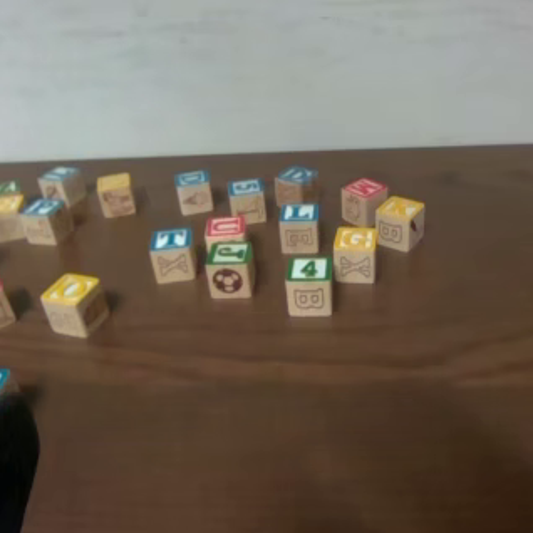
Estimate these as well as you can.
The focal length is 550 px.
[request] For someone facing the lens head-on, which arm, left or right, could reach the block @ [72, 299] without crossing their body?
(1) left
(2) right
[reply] (2)
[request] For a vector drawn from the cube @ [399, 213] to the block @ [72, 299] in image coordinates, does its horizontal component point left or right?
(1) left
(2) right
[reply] (1)
